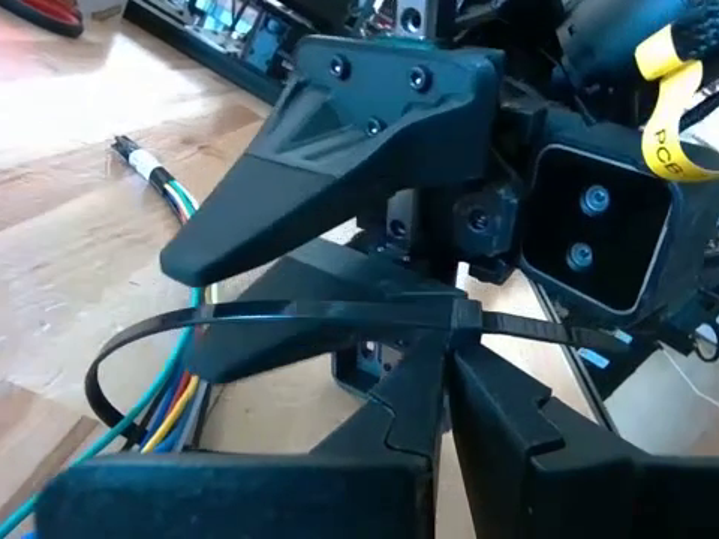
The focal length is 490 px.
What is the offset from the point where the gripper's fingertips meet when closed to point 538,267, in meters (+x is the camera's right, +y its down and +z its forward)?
(0.038, -0.021, 0.042)

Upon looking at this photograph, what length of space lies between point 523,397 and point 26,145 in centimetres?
25.8

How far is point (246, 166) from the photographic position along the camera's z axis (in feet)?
0.37

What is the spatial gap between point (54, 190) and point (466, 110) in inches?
7.49

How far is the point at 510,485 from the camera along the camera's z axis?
0.06 metres

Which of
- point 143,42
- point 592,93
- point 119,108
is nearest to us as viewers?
point 592,93

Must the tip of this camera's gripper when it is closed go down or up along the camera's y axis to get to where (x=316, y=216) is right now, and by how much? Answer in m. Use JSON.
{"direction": "up", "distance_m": 0.031}

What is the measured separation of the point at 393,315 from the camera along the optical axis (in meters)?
0.12

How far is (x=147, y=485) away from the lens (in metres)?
0.04

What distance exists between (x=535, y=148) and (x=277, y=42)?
1.518ft

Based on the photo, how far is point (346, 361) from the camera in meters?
0.21

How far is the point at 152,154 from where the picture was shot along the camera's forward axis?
0.30 metres

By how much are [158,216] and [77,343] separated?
0.10 metres

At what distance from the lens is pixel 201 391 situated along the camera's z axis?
0.17 m

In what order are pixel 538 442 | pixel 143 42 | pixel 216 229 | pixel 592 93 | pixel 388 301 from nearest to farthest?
1. pixel 538 442
2. pixel 216 229
3. pixel 388 301
4. pixel 592 93
5. pixel 143 42

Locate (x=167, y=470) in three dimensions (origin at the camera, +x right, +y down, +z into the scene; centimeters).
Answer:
(-1.4, 1.4, 3.5)

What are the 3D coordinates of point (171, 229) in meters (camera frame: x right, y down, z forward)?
(-0.091, -0.019, 0.243)

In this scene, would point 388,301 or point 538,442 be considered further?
point 388,301

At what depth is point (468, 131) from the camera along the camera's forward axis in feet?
0.39

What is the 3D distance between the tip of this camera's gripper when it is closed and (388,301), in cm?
2.7

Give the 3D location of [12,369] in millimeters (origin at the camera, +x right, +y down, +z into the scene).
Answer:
(-97, 28, 143)

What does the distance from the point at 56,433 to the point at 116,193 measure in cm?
14.1

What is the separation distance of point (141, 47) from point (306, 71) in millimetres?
419

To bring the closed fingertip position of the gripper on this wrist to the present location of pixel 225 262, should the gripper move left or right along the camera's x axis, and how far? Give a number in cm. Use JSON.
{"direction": "left", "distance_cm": 4.3}

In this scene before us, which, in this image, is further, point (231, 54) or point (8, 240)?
point (231, 54)

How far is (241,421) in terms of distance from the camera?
0.17m
